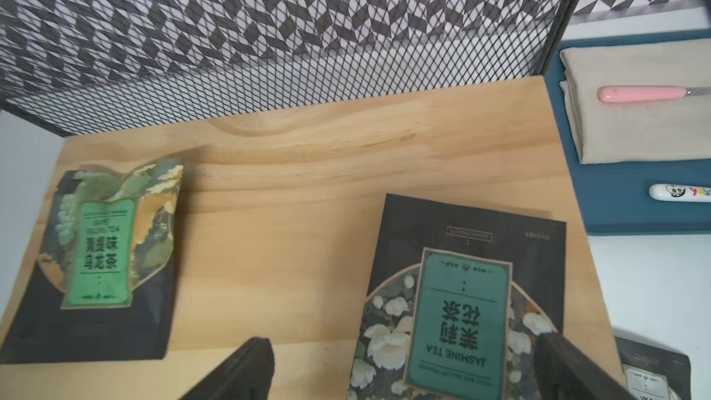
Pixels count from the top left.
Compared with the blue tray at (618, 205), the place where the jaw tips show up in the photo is lower.
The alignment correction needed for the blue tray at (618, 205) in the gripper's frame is 251 millimetres to the right and 65 millimetres down.
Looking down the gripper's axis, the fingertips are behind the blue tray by 197 millimetres.
